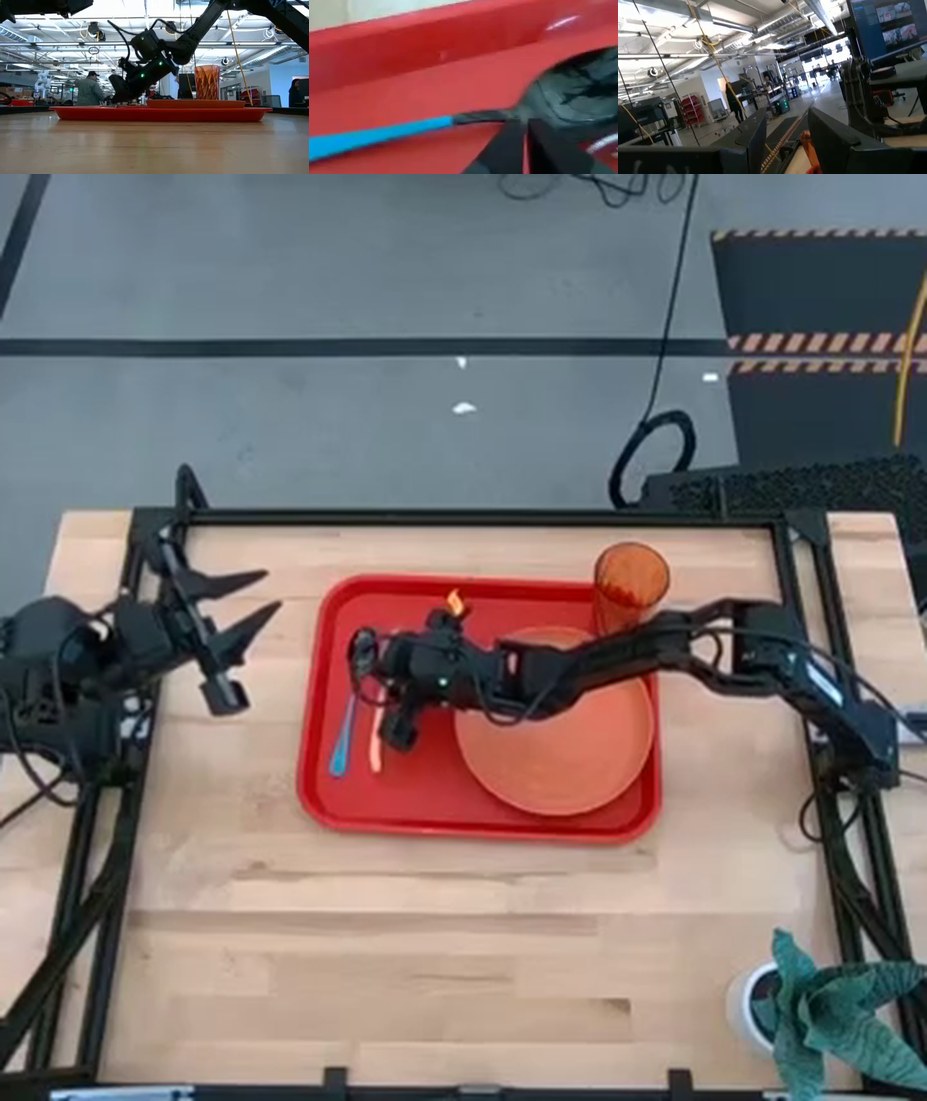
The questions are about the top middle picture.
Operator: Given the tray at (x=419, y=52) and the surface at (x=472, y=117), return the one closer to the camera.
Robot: The surface at (x=472, y=117)
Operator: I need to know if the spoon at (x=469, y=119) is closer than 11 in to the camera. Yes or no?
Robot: Yes
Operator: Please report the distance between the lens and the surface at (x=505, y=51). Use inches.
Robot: 6.7 in
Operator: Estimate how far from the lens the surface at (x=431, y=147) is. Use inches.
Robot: 5.5 in
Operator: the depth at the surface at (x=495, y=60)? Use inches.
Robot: 6.6 in
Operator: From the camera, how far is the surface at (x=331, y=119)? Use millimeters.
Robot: 150 mm
